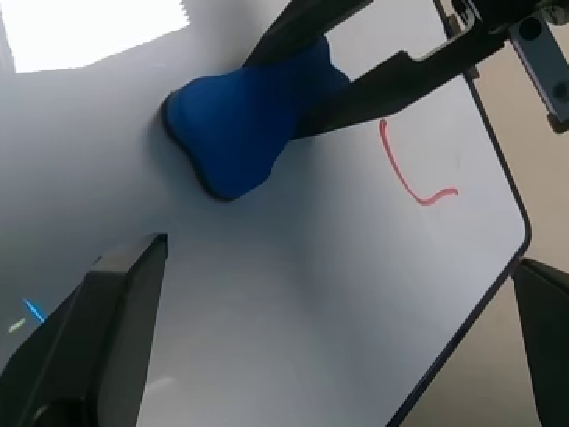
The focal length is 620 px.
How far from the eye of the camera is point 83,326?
90 millimetres

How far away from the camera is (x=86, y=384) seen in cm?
8.0

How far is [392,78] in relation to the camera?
208mm

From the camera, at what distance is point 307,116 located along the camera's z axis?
0.22 m

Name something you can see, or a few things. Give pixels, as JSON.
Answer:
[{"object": "red stroke", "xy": [424, 201]}, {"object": "eraser", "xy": [243, 128]}]

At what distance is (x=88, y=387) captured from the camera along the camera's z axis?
3.14 inches

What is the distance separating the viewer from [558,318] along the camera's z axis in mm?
107

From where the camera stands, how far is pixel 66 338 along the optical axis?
0.287 feet
